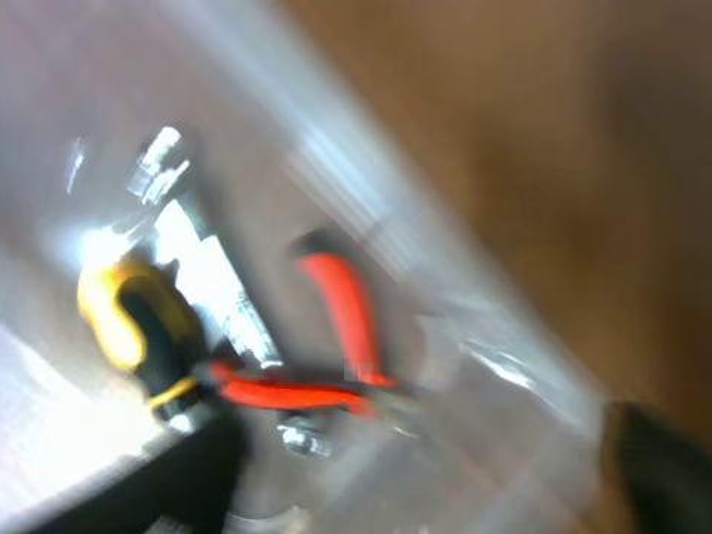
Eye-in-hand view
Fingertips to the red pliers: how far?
16.1 centimetres in a straight line.
